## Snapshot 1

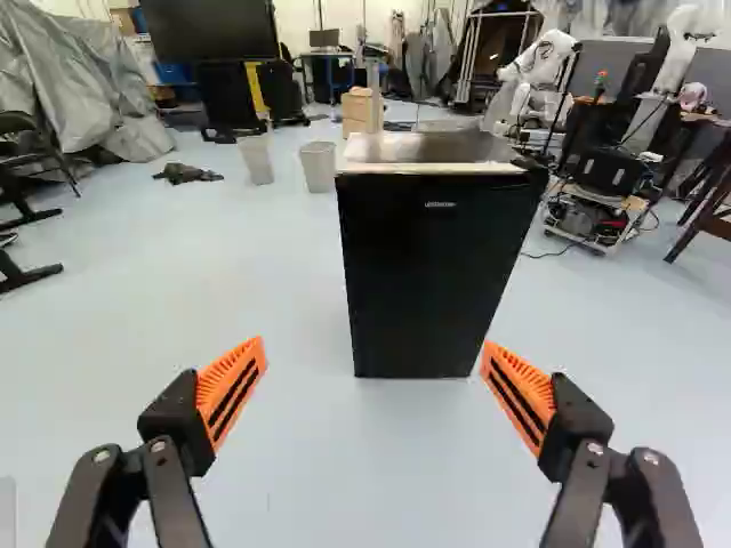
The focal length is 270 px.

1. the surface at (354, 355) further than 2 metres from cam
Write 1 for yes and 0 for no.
0
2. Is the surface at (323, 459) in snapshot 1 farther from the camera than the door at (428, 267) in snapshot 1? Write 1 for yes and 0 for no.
1
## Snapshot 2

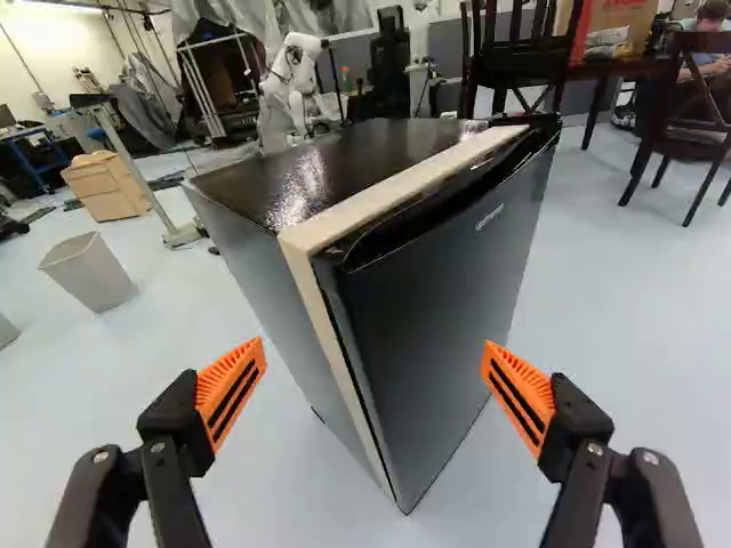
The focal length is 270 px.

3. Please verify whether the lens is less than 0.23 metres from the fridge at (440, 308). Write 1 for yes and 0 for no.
0
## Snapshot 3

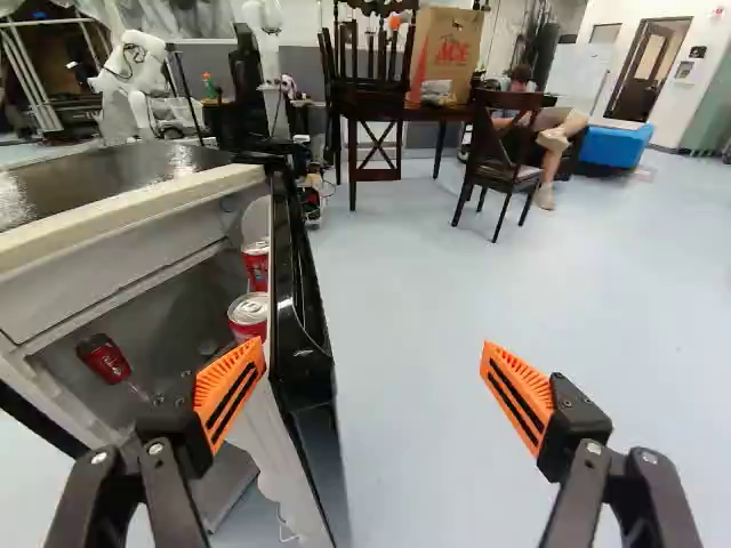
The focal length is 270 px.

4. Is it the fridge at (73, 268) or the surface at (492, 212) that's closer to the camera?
the fridge at (73, 268)
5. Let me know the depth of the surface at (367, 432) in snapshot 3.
0.88 metres
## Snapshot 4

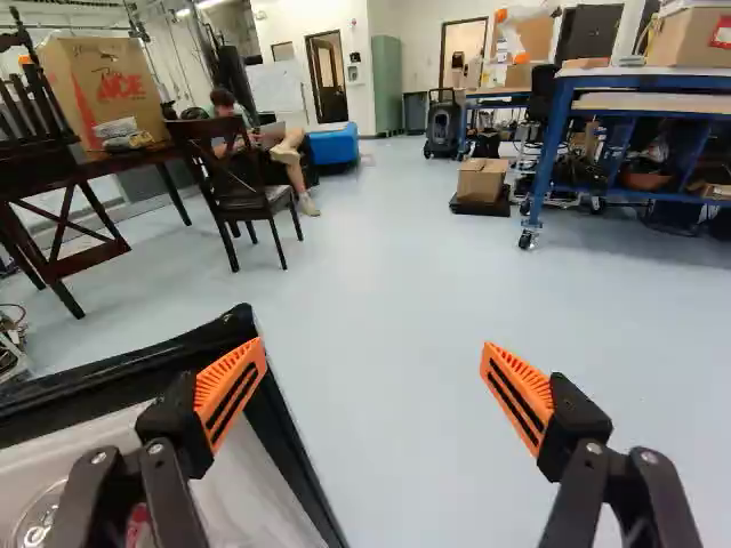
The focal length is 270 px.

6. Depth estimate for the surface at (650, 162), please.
1.83 metres
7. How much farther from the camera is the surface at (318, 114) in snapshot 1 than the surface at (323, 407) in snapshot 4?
4.42 metres
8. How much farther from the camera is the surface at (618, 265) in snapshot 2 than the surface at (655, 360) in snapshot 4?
0.20 metres
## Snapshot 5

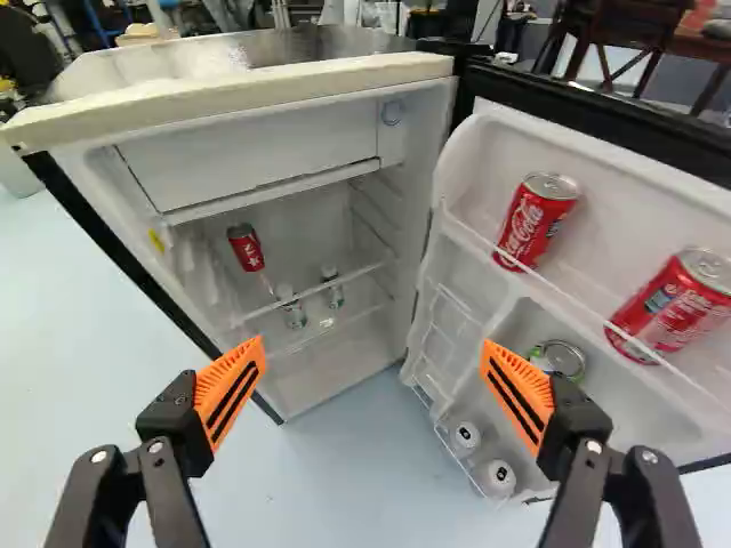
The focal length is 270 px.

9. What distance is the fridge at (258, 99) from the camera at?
0.26 metres
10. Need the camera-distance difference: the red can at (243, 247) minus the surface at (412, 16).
-1.50 metres
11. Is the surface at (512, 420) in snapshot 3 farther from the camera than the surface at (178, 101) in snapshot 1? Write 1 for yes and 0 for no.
0
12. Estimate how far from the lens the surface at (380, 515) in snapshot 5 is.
0.64 metres
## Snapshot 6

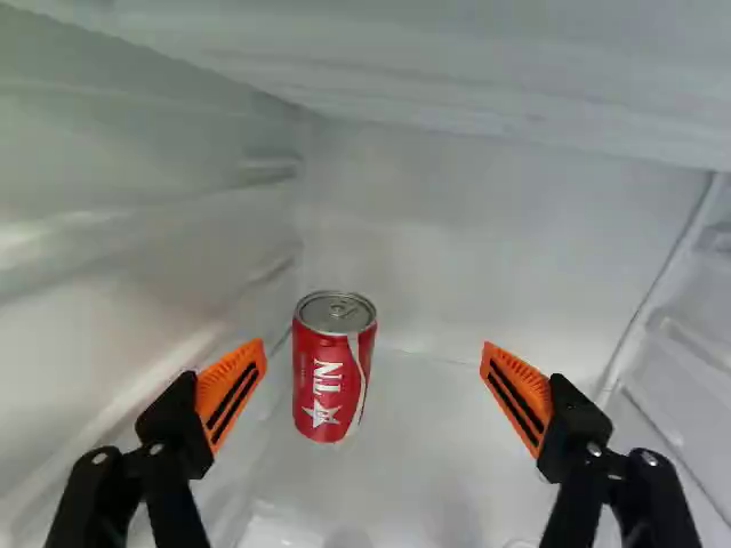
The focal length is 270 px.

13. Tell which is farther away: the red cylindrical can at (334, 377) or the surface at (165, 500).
the red cylindrical can at (334, 377)
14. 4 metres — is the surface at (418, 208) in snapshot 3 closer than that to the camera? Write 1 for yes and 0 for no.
1
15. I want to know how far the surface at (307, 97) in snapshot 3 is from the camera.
2.97 metres
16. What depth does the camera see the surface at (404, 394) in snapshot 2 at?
0.39 metres
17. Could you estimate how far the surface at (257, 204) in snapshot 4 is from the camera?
1.65 metres
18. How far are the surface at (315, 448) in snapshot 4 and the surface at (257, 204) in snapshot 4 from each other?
1.39 metres
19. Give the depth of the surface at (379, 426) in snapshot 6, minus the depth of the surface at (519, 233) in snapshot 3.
-1.80 metres
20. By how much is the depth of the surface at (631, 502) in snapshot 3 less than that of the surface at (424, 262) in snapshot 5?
0.37 metres
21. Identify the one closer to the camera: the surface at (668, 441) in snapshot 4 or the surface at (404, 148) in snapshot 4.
the surface at (668, 441) in snapshot 4
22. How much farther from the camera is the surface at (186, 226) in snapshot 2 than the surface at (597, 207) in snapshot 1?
0.56 metres
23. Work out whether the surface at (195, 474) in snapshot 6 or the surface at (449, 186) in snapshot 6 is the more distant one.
the surface at (449, 186) in snapshot 6
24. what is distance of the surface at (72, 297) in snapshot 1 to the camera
1.43 metres
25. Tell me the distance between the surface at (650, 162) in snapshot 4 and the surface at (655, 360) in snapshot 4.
1.55 metres
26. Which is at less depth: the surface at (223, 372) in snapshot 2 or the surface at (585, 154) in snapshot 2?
the surface at (223, 372) in snapshot 2
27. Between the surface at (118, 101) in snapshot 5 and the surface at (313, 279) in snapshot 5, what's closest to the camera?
the surface at (118, 101) in snapshot 5
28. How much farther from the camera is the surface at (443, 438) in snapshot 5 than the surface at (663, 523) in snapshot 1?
0.57 metres
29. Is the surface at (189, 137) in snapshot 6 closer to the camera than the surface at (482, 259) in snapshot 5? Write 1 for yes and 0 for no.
1
